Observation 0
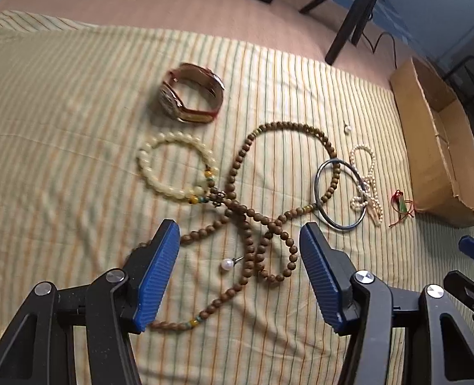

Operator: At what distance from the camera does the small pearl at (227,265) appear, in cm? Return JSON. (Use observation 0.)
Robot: {"result_cm": 18.4}
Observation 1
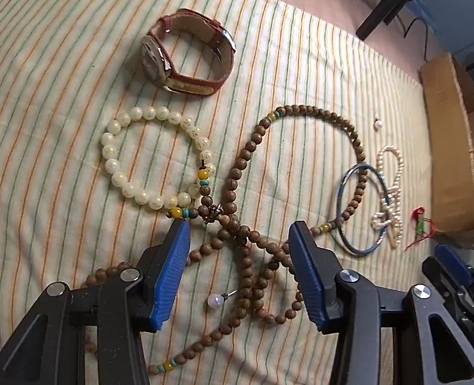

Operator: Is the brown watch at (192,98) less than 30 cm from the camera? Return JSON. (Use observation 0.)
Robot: {"result": true}
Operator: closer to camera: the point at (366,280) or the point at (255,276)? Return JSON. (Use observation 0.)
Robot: {"result": "point at (366,280)"}
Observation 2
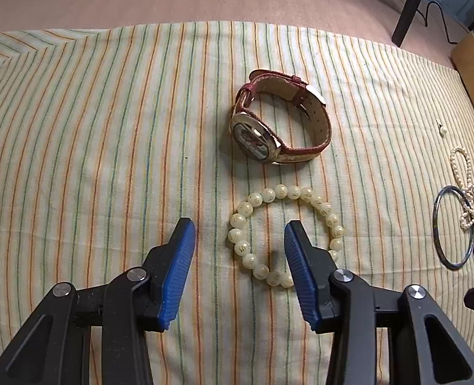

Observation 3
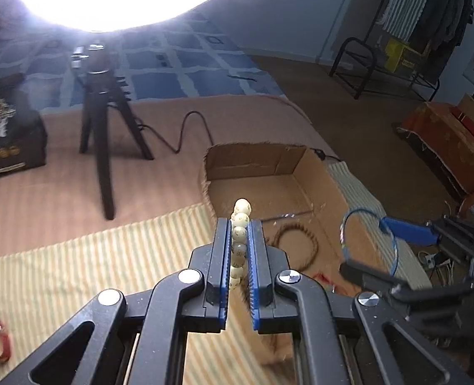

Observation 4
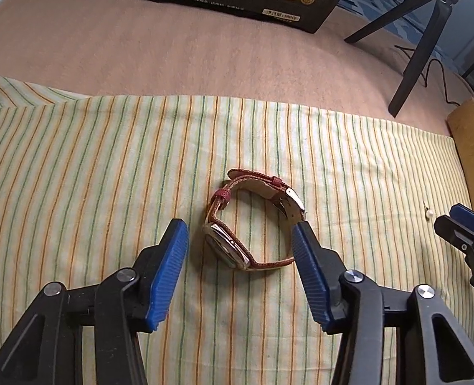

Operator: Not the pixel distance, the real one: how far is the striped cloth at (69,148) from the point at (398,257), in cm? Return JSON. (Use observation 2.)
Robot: {"result_cm": 21.1}
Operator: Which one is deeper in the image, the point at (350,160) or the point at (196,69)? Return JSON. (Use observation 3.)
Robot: {"result": "point at (350,160)"}
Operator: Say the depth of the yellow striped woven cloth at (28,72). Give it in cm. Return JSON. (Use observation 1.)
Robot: {"result_cm": 10.3}
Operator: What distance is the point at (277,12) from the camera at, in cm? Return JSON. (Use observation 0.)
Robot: {"result_cm": 32.9}
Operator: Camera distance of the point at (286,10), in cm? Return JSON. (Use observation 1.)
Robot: {"result_cm": 18.8}
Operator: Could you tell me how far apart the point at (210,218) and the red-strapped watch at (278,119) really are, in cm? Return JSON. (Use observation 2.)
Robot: {"result_cm": 7.5}
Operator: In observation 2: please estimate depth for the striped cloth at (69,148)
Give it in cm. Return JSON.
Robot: {"result_cm": 12.2}
